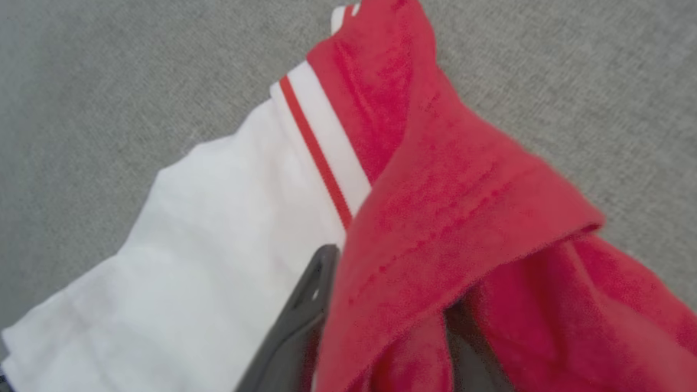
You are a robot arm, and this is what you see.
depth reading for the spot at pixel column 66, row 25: 22 centimeters
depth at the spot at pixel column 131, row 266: 13 centimeters
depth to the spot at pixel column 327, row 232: 11 centimeters
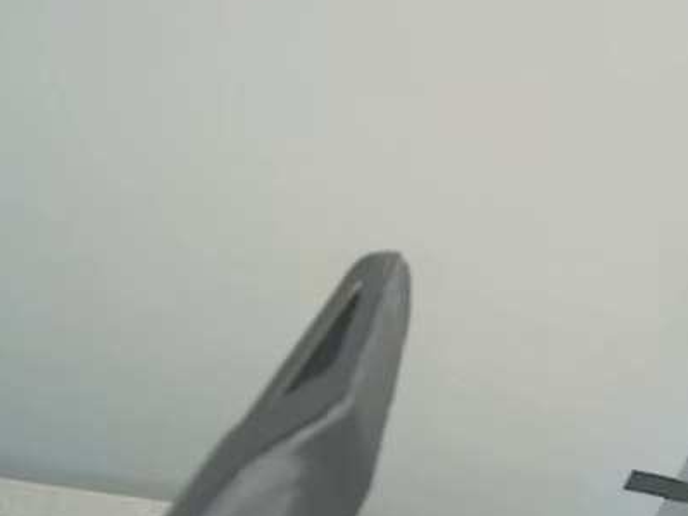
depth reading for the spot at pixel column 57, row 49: 49 centimeters
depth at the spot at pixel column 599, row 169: 50 centimeters
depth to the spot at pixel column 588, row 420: 60 centimeters
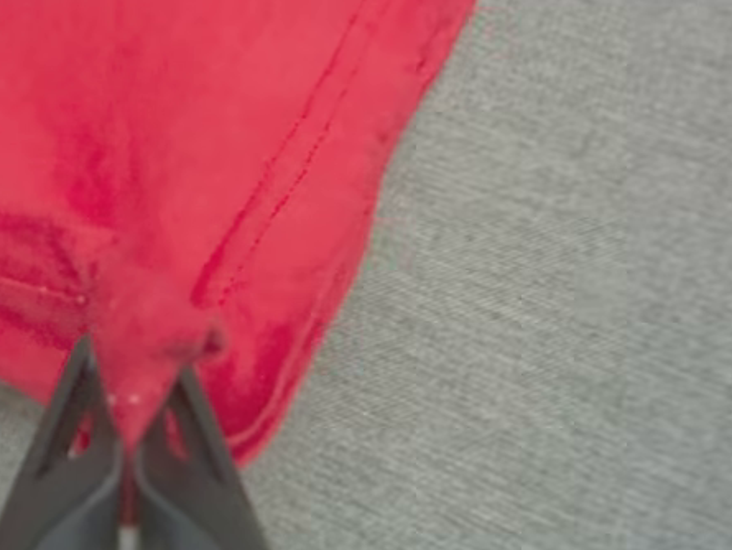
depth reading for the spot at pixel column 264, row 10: 18 centimeters
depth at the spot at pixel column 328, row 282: 16 centimeters
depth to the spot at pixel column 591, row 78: 20 centimeters
